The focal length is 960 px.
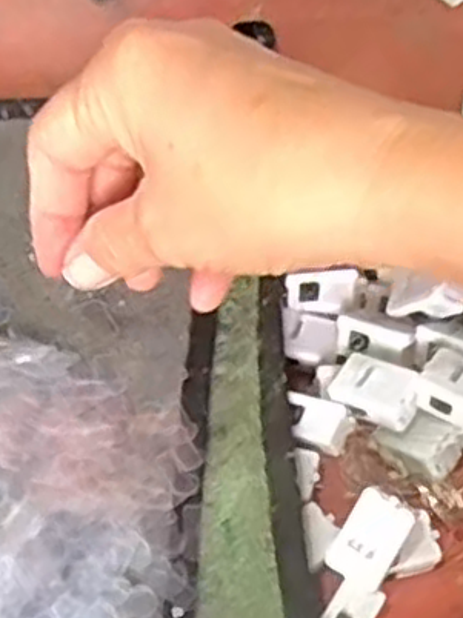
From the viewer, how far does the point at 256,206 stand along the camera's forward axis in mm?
239

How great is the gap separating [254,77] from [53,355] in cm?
13.1

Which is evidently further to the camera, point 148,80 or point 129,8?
point 129,8

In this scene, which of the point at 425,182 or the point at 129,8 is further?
the point at 129,8

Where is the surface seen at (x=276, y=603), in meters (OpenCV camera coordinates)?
(0.013, 0.085, 0.270)

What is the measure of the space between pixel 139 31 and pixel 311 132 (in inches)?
2.23

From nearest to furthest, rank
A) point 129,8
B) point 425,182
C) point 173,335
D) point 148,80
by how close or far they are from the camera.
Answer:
point 425,182 < point 148,80 < point 173,335 < point 129,8

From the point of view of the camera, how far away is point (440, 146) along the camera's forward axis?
0.222 meters

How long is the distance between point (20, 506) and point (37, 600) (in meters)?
0.029

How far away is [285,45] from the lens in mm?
438

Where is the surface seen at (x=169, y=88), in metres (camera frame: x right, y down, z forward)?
(-0.015, -0.055, 0.252)

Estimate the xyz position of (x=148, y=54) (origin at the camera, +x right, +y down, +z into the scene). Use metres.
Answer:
(-0.020, -0.064, 0.255)

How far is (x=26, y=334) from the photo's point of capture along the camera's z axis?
0.338 metres

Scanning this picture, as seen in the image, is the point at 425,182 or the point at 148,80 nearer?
the point at 425,182

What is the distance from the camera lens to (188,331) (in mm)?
337

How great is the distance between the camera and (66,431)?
310mm

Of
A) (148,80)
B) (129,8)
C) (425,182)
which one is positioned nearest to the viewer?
(425,182)

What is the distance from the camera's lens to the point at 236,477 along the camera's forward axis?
0.295 metres

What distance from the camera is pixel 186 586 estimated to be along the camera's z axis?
11.16 inches

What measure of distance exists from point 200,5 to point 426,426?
24.5cm

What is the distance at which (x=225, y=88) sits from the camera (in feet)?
0.807

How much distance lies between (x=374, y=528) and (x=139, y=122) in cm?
12.7
